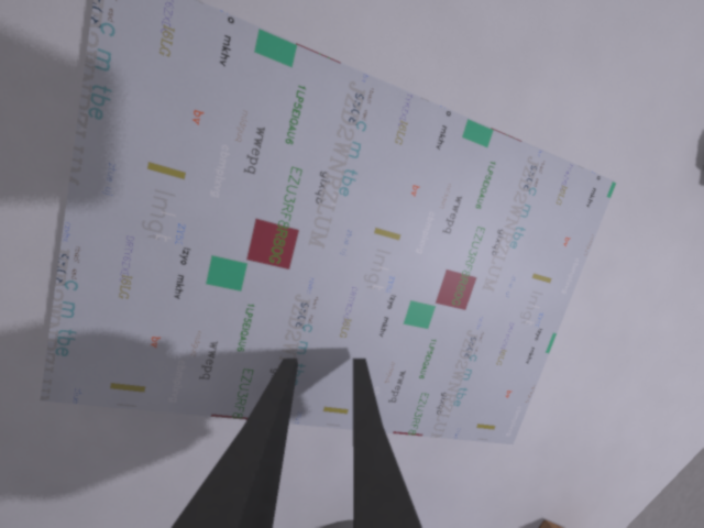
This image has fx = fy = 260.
From this vantage point, how far off is the book located at (x=301, y=235)? No need to be exact.
=> 9 cm
distance from the point at (x=593, y=39) to the book located at (x=301, y=235)? No need to be exact.
=> 15 cm
How far back from the lens is the point at (x=209, y=131)? No need to be exact.
=> 8 cm
delta depth the point at (x=628, y=44) vs the point at (x=180, y=120)? No need to be exact.
=> 4 cm
how far away is the point at (x=358, y=327) from the camera in this shot
No need to be exact.
=> 10 cm
